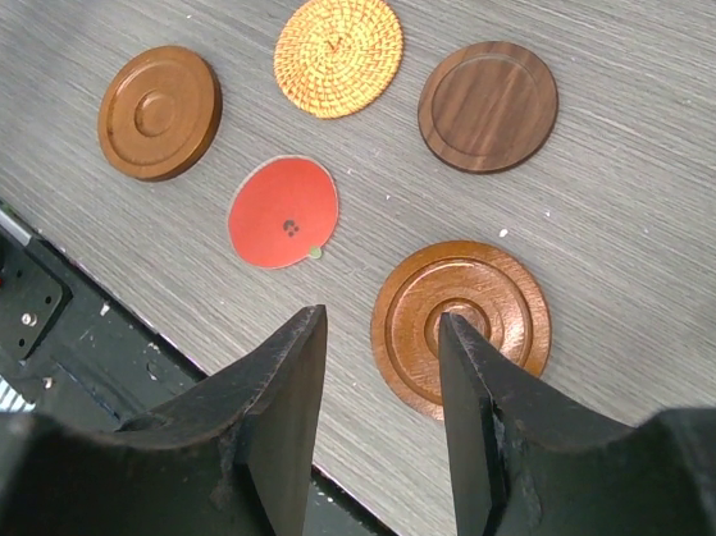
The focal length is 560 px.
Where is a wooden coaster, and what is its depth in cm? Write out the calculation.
Position in the image: (463, 278)
Edge pixels: (375, 359), (538, 286)
Span in the image = √((538 - 375)² + (359 - 286)²) = 179 px
Actual span ≈ 10.9 cm
Depth = focal length × actual span / span in the image = 560 × 10.9 / 179 = 34.1 cm
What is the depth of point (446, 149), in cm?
35.9
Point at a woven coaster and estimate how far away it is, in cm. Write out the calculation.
Position in the image: (342, 40)
Edge pixels: (291, 100), (386, 5)
Span in the image = √((386 - 291)² + (100 - 5)²) = 134 px
Actual span ≈ 9.6 cm
Depth = focal length × actual span / span in the image = 560 × 9.6 / 134 = 40.1 cm
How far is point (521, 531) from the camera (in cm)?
6.2
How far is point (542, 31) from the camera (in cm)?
36.1
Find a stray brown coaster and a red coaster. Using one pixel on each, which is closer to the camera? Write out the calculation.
Stray brown coaster: at (160, 108), depth ≈ 43.5 cm
Red coaster: at (284, 206), depth ≈ 39.4 cm
Comparison: 39.4 < 43.5
Closer: red coaster
